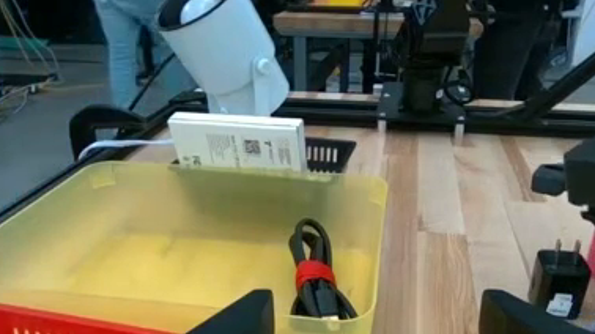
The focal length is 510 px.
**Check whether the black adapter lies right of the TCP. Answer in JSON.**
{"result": true}

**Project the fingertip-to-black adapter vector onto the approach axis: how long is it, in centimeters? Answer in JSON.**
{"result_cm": 22.0}

